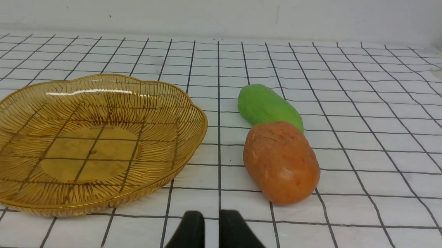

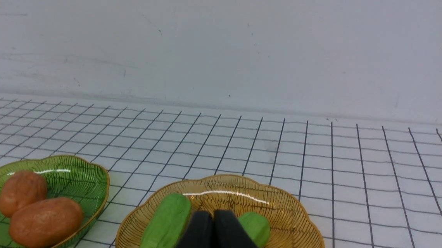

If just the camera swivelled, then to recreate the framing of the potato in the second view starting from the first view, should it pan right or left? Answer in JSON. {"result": "right"}
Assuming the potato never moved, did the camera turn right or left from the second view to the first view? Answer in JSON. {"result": "left"}
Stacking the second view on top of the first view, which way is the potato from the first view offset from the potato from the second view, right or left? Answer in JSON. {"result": "right"}
